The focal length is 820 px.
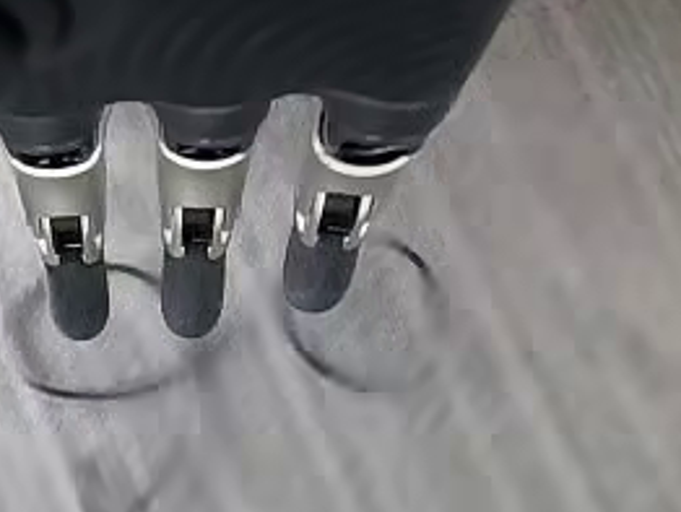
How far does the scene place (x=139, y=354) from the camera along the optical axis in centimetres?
60.9

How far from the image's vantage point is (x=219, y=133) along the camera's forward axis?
144mm

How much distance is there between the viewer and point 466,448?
645mm

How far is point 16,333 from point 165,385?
12.2 centimetres

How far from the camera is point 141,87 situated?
0.315 feet

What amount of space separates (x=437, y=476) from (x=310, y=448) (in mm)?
96

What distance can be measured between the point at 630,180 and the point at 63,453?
0.48m

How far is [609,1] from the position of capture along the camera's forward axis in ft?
2.50

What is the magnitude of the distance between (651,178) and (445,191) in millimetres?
153

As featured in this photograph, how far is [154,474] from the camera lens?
592 millimetres

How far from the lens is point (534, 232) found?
701 mm

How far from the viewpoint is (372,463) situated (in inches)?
24.68

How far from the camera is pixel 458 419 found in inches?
25.56

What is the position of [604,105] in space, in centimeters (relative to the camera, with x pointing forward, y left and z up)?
(74.0, -19.0, 10.6)

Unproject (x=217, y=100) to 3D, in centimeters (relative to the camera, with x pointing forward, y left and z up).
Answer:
(10.4, 1.5, 1.8)

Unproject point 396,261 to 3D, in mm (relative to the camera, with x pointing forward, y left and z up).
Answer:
(672, -40, -6)
